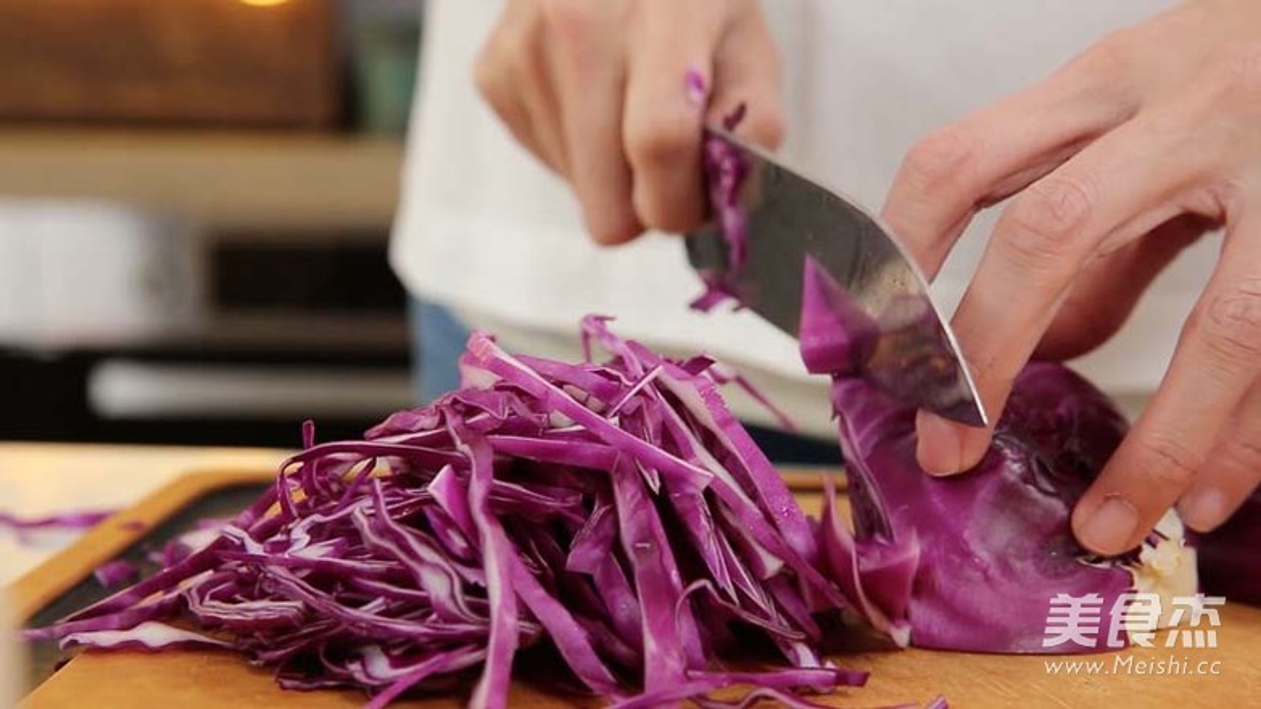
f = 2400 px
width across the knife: 4.1 cm
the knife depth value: 68.5 cm
